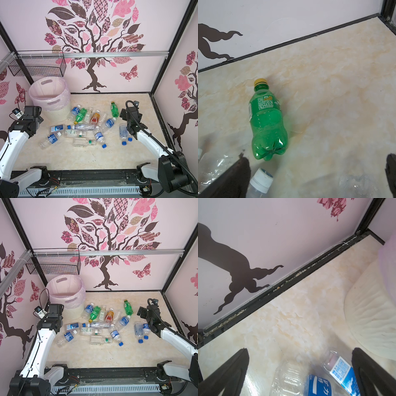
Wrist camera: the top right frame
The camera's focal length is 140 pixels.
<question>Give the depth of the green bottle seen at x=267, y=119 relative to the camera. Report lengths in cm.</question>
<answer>25.3 cm</answer>
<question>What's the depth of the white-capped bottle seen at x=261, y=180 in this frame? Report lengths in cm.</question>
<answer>21.3 cm</answer>
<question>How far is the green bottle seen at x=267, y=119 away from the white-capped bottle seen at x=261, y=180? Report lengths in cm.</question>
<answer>8.6 cm</answer>
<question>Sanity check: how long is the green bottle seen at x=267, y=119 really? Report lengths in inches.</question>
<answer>6.3 in</answer>
